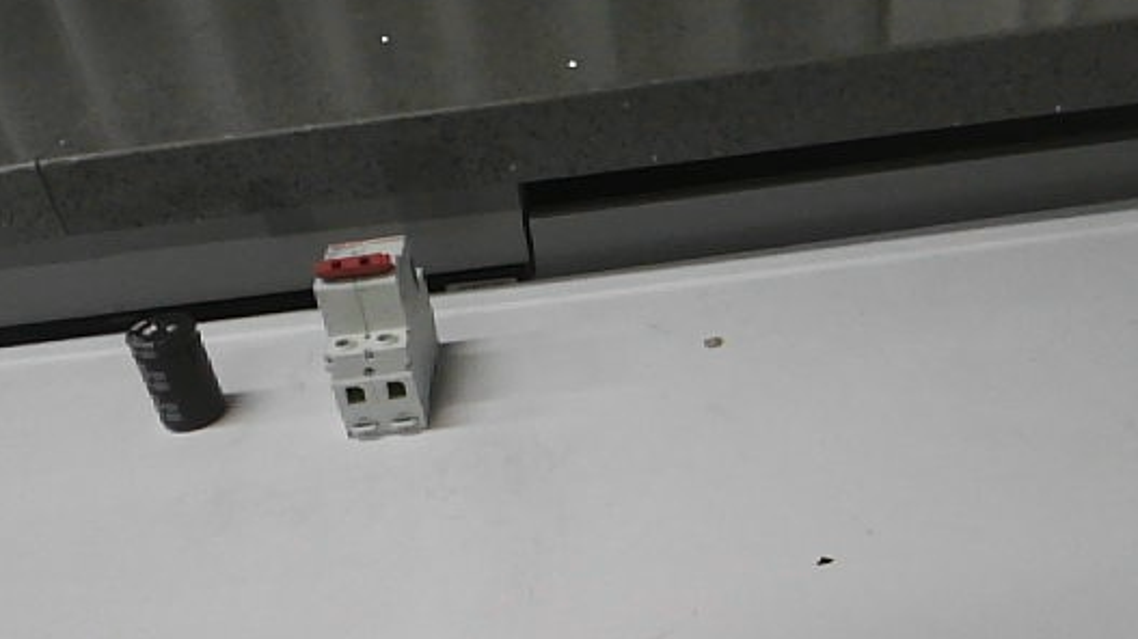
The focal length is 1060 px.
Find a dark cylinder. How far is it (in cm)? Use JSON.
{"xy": [165, 342], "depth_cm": 46.3}
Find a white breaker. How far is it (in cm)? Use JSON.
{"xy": [370, 288], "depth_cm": 43.9}
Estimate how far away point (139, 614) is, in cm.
38.7
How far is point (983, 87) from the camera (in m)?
0.500
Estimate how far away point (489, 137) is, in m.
0.510
